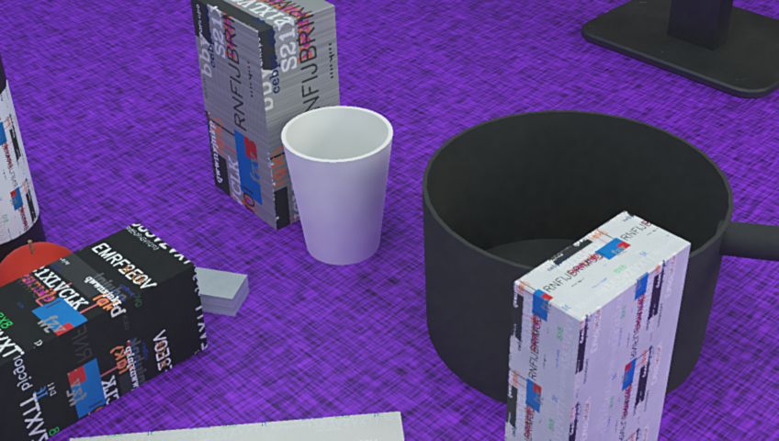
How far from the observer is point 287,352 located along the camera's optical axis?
2.455ft

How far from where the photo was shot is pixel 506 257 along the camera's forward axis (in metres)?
0.83

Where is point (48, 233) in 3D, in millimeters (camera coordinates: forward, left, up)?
(872, 275, -11)

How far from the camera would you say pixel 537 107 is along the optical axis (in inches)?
40.50

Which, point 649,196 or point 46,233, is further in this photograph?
point 46,233

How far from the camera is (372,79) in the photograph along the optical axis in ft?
3.56

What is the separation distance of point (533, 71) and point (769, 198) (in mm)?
293

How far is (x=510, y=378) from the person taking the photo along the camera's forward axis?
53.6 cm

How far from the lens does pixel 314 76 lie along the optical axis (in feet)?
2.71

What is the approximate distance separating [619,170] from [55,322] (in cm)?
41.0

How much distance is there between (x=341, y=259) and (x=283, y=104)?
0.412 feet

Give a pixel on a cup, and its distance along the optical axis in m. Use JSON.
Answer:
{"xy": [339, 186], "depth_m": 0.778}

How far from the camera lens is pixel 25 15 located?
1232mm

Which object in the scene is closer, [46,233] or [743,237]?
[743,237]

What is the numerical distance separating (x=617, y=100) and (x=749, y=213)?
20.8 centimetres

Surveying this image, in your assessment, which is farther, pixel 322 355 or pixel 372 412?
pixel 322 355

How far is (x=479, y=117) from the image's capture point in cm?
101.6

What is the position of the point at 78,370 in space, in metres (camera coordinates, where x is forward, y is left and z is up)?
(0.679, 0.195, -0.094)
